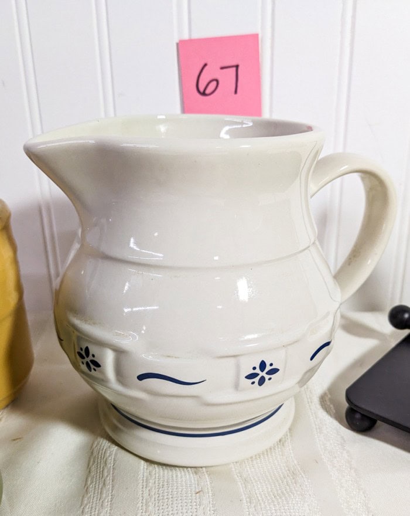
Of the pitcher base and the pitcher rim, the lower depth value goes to the pitcher rim.
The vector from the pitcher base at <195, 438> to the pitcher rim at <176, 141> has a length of 0.14 m.
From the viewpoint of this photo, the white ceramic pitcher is 0.33 m away.
